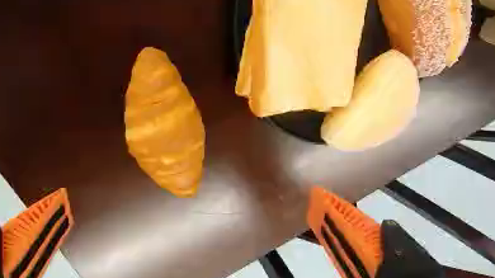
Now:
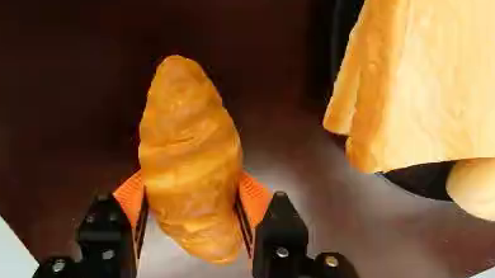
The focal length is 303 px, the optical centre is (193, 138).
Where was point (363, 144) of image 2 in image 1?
[257, 98]
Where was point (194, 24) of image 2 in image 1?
[146, 28]
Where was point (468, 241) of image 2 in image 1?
[347, 176]
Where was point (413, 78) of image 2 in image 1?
[280, 57]
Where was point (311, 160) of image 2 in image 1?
[232, 121]
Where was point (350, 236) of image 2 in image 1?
[266, 176]
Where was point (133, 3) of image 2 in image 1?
[104, 14]
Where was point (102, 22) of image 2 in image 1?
[82, 26]
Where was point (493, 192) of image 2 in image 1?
[344, 130]
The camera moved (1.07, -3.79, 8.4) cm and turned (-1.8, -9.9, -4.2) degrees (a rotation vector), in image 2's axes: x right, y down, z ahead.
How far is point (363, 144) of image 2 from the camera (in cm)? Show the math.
Same point in image 1: (257, 98)
Lens distortion: small
Corrected for the turn = (257, 98) rotated by (1.8, 9.9, 4.2) degrees = (318, 93)
Parallax in y = 93 − 144 = -51 px
Pixels from centre = 93 − 138 = -45 px
Depth = (focal length × move down − pixels from centre × move ahead) ÷ parallax = (303 × (-3.79) − (-45) × 8.4) ÷ (-51) = (-1148.37 − (-378)) ÷ (-51) = -770.37 ÷ (-51) = 15.1 cm
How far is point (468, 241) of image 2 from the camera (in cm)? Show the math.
Same point in image 1: (347, 176)
Lens distortion: too large to triangulate
Depth by eye ≈ 26.2 cm
